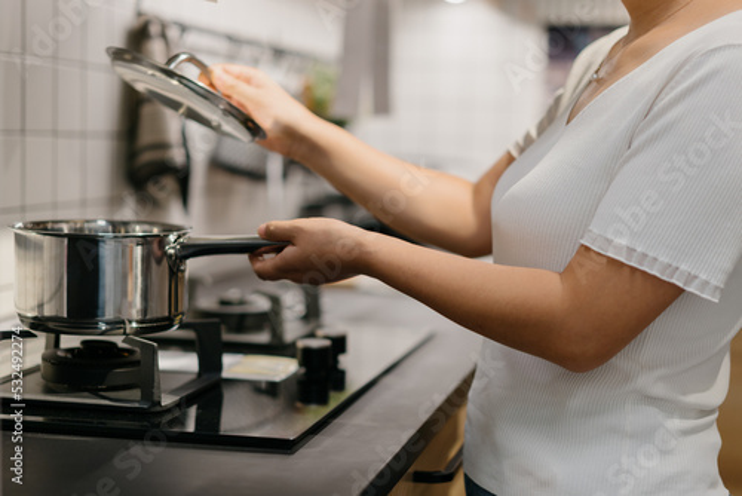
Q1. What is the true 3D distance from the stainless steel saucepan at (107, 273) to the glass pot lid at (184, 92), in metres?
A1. 0.229 m

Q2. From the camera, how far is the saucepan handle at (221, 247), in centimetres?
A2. 129.0 cm

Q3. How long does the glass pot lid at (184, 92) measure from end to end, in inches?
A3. 7.9 in

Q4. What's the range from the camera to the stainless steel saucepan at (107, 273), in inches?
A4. 49.5 in

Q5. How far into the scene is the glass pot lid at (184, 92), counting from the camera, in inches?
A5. 53.5 in

